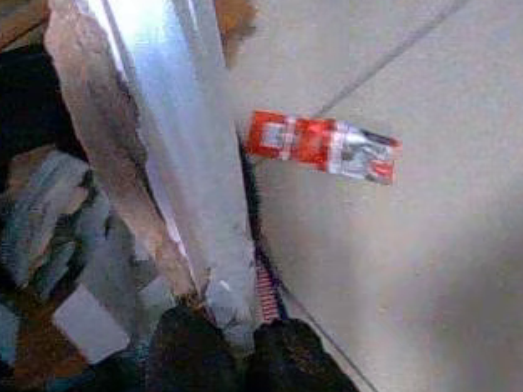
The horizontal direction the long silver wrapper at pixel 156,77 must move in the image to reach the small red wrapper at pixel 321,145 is right.
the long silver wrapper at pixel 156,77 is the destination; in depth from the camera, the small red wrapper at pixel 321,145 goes closer
